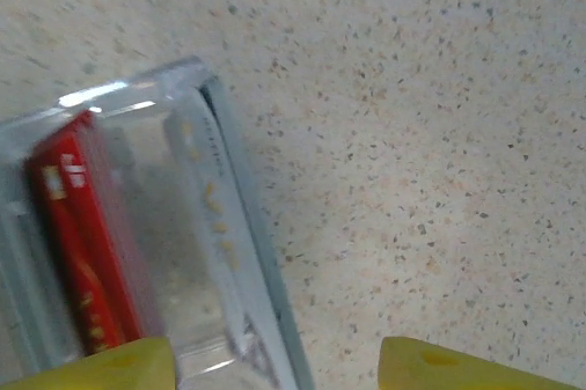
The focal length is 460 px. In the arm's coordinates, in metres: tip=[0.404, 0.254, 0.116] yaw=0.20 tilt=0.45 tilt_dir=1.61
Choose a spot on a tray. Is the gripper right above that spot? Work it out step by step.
Tray: pixel (262, 291)
Spot straight below the gripper: (268, 323)
Offset right in the picture ≈ 0.000 m
Offset up in the picture ≈ 0.008 m
Picture right, in the arm's axes = (cos(yaw), sin(yaw)) = (cos(0.20), sin(0.20)) = (0.980, 0.199)
Picture up, in the arm's axes = (-sin(yaw), cos(yaw)) = (-0.199, 0.980)
Move = offset right × picture right + offset up × picture up = 0.000 × (0.980, 0.199) + 0.008 × (-0.199, 0.980) = (-0.002, 0.008) m
Target = tip + move = (0.404, 0.254) + (-0.002, 0.008) = (0.402, 0.262) m
Distance to move = √((-0.002)² + 0.008²) = 0.008 m
Lined up (within 0.02 m)? 0.008 < 0.02, so yes
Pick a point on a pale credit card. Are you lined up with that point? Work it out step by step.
Pale credit card: pixel (214, 207)
Spot straight below the gripper: (268, 323)
Offset right in the picture ≈ -0.013 m
Offset up in the picture ≈ 0.029 m
Picture right, in the arm's axes = (cos(yaw), sin(yaw)) = (cos(0.20), sin(0.20)) = (0.980, 0.199)
Picture up, in the arm's axes = (-sin(yaw), cos(yaw)) = (-0.199, 0.980)
Move = offset right × picture right + offset up × picture up = -0.013 × (0.980, 0.199) + 0.029 × (-0.199, 0.980) = (-0.019, 0.026) m
Target = tip + move = (0.404, 0.254) + (-0.019, 0.026) = (0.385, 0.280) m
Distance to move = √((-0.019)² + 0.026²) = 0.032 m
Lined up (within 0.02 m)? 0.032 ≥ 0.02, so no
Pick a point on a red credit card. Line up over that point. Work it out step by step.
Red credit card: pixel (82, 244)
Spot straight below the gripper: (268, 323)
Offset right in the picture ≈ -0.056 m
Offset up in the picture ≈ 0.017 m
Picture right, in the arm's axes = (cos(yaw), sin(yaw)) = (cos(0.20), sin(0.20)) = (0.980, 0.199)
Picture up, in the arm's axes = (-sin(yaw), cos(yaw)) = (-0.199, 0.980)
Move = offset right × picture right + offset up × picture up = -0.056 × (0.980, 0.199) + 0.017 × (-0.199, 0.980) = (-0.058, 0.006) m
Target = tip + move = (0.404, 0.254) + (-0.058, 0.006) = (0.346, 0.260) m
Distance to move = √((-0.058)² + 0.006²) = 0.058 m
Lined up to begin with (within 0.02 m)? 0.058 ≥ 0.02, so no
